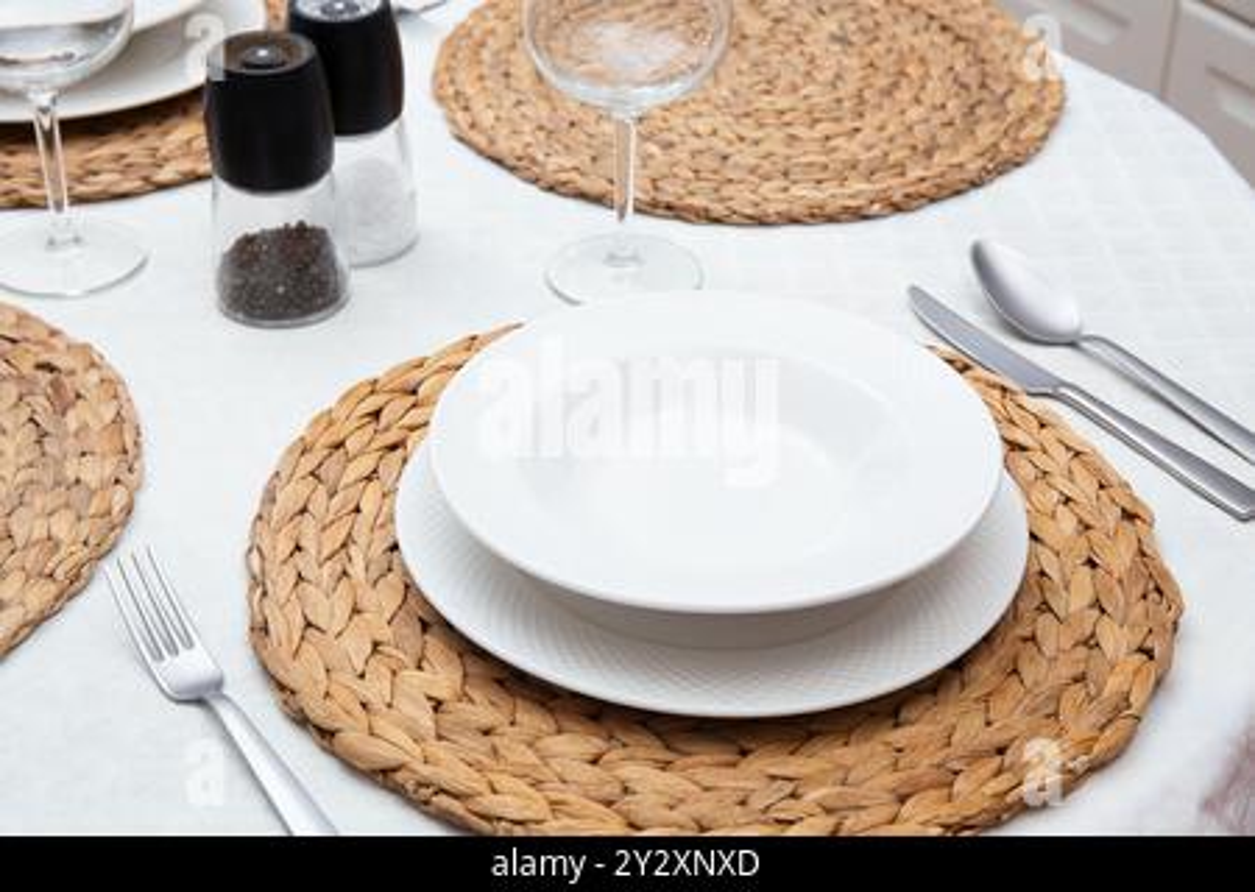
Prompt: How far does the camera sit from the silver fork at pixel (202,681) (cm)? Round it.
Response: In camera coordinates, the silver fork at pixel (202,681) has a depth of 116 centimetres.

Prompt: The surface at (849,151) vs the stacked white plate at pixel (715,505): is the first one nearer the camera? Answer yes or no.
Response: No

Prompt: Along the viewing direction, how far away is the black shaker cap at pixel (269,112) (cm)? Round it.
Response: Along the camera's viewing axis, the black shaker cap at pixel (269,112) is 135 centimetres out.

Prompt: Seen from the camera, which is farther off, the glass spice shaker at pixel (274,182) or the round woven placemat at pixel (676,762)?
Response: Ranking the glass spice shaker at pixel (274,182) and the round woven placemat at pixel (676,762) by depth, the farther comes out as the glass spice shaker.

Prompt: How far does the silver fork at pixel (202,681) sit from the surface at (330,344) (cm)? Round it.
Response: distance from the surface at (330,344) to the silver fork at pixel (202,681) is roughly 27 centimetres

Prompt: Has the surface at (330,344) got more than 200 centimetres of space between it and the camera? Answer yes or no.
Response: No

